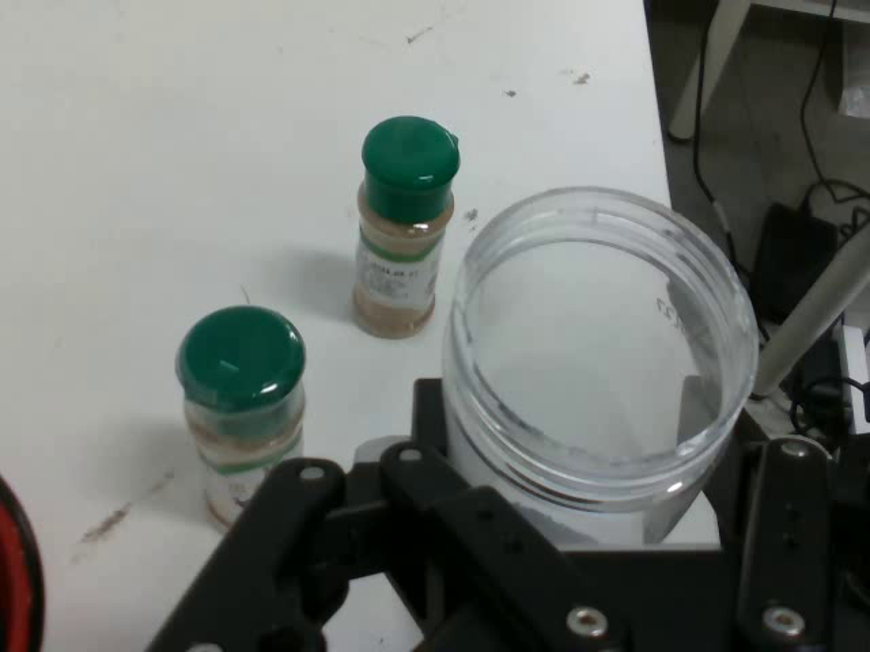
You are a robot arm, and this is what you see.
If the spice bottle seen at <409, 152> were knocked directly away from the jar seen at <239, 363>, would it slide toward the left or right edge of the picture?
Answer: Right.
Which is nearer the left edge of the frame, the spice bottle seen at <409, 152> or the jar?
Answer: The jar.
